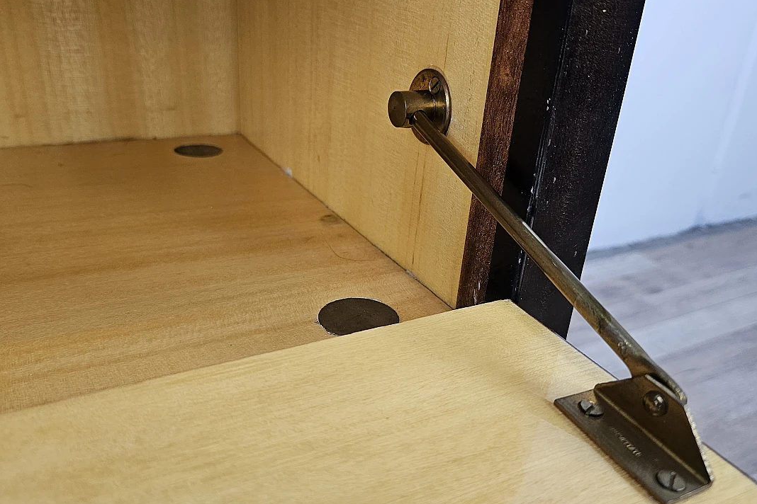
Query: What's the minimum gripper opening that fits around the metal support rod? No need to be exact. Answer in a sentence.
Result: Measured across, the metal support rod comes to 7 millimetres.
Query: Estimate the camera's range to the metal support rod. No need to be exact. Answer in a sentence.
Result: The estimated depth of the metal support rod from the camera is 347 millimetres.
